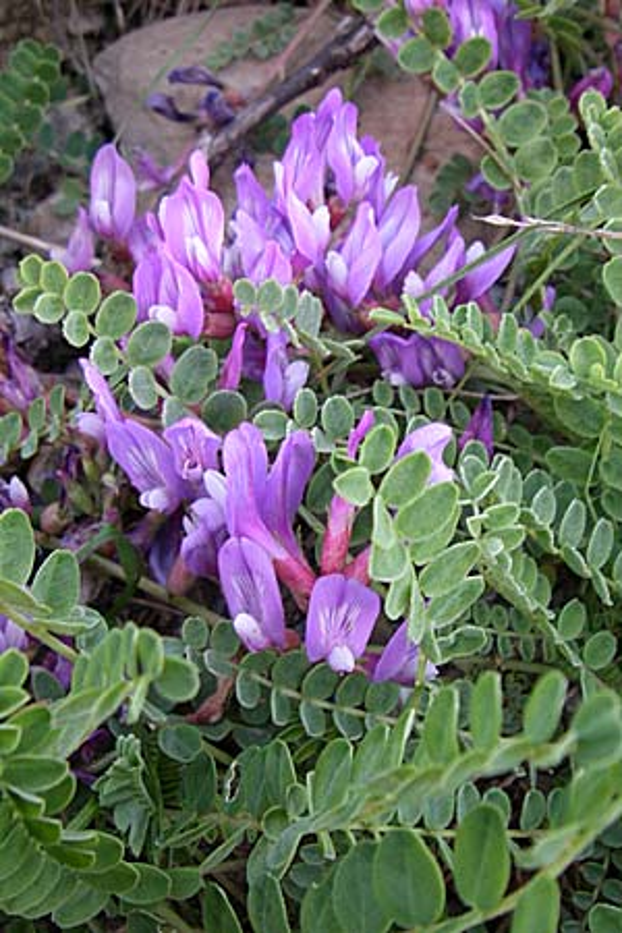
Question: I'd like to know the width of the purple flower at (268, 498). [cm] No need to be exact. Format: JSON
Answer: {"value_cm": 1}

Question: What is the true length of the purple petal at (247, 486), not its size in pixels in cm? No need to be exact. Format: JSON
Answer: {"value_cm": 2}

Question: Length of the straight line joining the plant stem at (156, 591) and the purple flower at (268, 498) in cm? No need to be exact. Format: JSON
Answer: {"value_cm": 4}

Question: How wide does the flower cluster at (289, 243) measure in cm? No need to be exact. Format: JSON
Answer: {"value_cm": 7}

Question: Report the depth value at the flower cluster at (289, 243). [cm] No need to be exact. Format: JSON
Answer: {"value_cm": 36}

